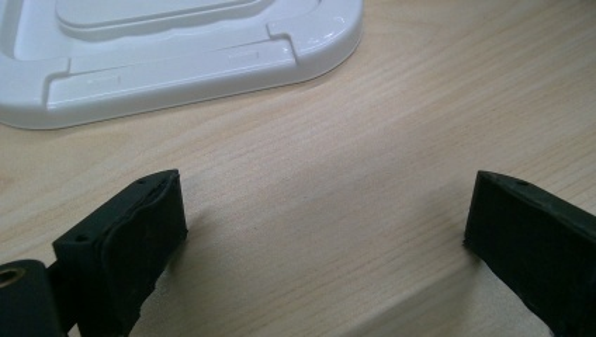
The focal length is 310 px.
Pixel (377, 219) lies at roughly 10.2cm from the camera.
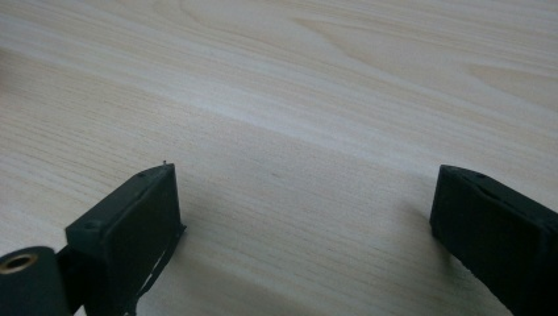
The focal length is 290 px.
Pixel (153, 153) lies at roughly 11.4cm from the camera.
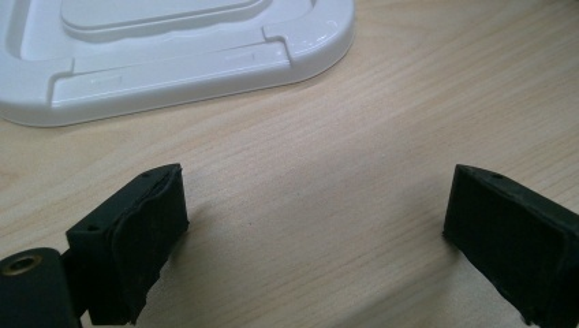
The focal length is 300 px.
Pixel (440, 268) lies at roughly 9.5cm from the camera.
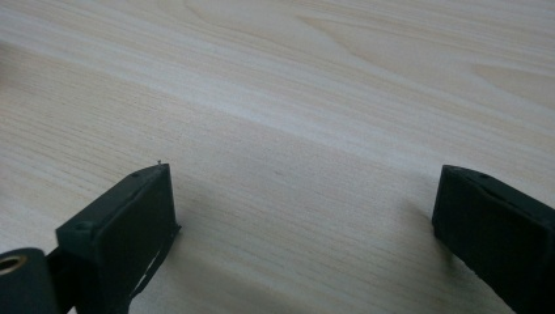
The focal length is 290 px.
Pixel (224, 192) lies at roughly 10.5cm from the camera.
